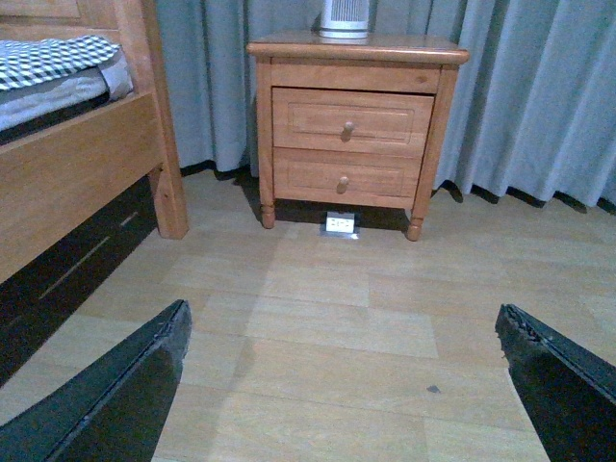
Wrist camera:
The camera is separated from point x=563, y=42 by 1.035 m.
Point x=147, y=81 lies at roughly 0.805 m from the camera.
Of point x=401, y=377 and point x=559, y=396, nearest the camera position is point x=559, y=396.
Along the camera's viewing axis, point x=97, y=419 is 0.064 m out.
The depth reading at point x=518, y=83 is 1.100 m.
